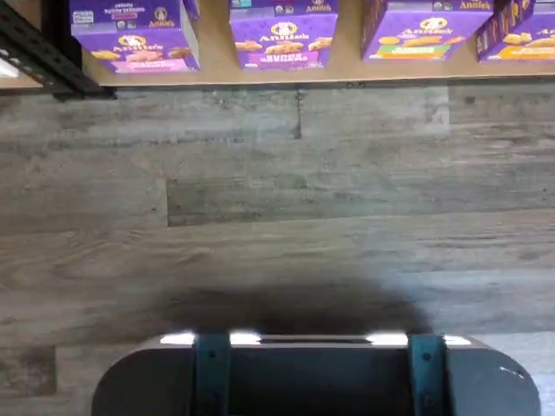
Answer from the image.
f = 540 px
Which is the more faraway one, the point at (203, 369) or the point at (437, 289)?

The point at (437, 289), it's more distant.

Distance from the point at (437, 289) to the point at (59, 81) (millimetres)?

roughly 708 millimetres

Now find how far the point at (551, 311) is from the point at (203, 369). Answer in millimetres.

Just about 651 millimetres.

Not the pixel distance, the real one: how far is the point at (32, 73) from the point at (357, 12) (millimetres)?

That's roughly 516 millimetres.

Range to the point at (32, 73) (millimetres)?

It's about 819 millimetres away.

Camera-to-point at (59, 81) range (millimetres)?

I'd estimate 862 millimetres.

